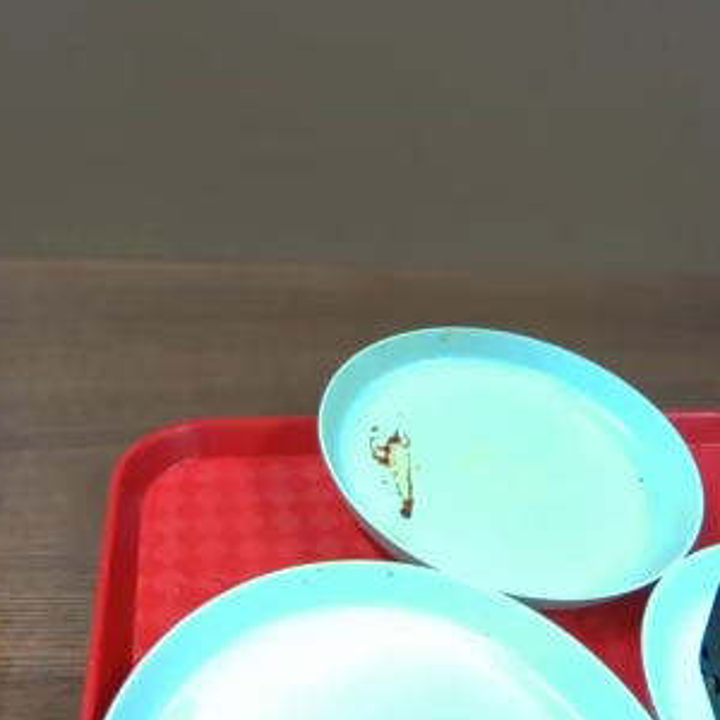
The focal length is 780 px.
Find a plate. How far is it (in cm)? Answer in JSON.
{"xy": [512, 466], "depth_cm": 39.6}
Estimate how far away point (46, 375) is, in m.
0.46
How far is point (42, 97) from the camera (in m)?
0.54
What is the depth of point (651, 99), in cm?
59.3
